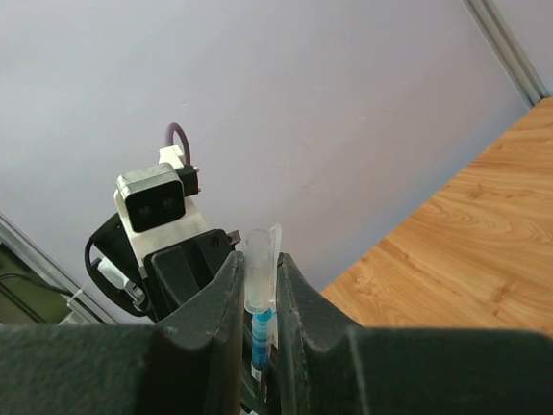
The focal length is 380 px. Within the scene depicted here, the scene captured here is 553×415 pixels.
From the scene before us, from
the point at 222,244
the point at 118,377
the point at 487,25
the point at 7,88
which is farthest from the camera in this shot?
the point at 487,25

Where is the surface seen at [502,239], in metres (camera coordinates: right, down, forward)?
(0.329, 0.046, 0.550)

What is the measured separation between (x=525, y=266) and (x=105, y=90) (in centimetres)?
75.1

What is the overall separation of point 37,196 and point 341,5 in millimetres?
716

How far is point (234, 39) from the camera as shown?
28.69 inches

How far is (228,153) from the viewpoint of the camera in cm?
76.9

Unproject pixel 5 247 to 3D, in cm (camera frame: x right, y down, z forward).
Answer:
(-55.4, 8.3, 73.8)

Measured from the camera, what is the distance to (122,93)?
716mm

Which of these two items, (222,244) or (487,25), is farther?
(487,25)

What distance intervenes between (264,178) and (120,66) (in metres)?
0.354

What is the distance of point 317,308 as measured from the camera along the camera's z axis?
0.297 ft

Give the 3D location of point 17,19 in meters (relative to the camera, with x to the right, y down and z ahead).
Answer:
(-0.472, -0.342, 0.664)

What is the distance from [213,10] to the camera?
712 mm

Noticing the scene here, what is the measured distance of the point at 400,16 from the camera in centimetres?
76.9

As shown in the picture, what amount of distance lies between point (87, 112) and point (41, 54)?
0.127 meters

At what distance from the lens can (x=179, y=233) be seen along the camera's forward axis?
0.277 metres

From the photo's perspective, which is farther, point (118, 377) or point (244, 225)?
point (244, 225)

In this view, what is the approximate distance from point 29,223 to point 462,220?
0.824m

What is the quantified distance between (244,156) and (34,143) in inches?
16.20

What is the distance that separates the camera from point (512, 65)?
2.667ft

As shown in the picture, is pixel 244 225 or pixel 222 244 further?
pixel 244 225

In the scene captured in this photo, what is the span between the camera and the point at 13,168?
711mm

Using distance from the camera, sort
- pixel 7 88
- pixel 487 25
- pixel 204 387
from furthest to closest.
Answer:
pixel 487 25 > pixel 7 88 > pixel 204 387
